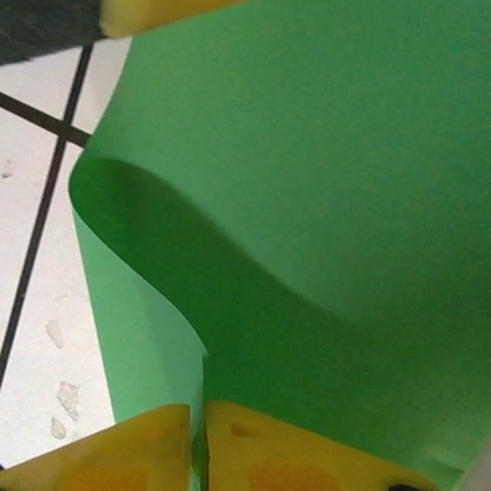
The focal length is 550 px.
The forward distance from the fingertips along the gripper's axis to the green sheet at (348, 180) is 23 millimeters.
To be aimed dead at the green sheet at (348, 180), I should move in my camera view up.
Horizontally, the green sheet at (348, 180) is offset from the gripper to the right.
